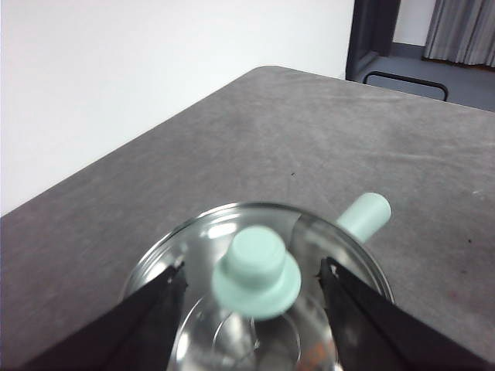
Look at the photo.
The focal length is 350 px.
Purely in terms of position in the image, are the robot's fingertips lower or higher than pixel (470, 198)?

Lower

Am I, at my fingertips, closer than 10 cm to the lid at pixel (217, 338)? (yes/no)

No

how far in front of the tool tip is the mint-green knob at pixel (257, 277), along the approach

4.9 cm

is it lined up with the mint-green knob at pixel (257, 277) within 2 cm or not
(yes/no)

No

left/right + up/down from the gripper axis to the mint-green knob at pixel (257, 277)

0.1 cm to the right, 3.8 cm down

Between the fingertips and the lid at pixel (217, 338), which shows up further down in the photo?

The lid at pixel (217, 338)

